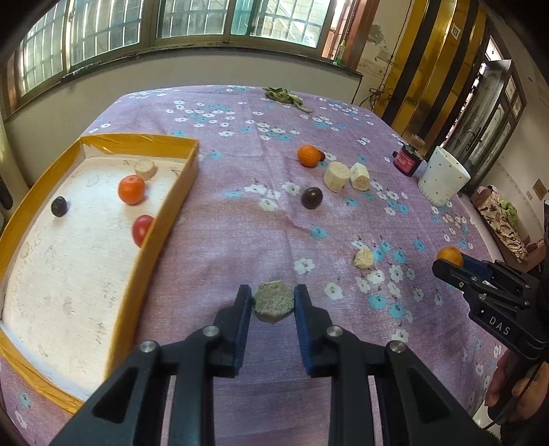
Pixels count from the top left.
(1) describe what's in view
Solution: A black gripper holds a small pale object over a table with a purple floral cloth, with a yellow-rimmed white tray on the left, small roundish items scattered around, a white cup and a second black gripper on the right, and windows behind.
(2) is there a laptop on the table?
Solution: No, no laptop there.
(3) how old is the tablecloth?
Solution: Can't tell from the photo.
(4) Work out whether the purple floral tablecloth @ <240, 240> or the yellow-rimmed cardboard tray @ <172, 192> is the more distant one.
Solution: the purple floral tablecloth
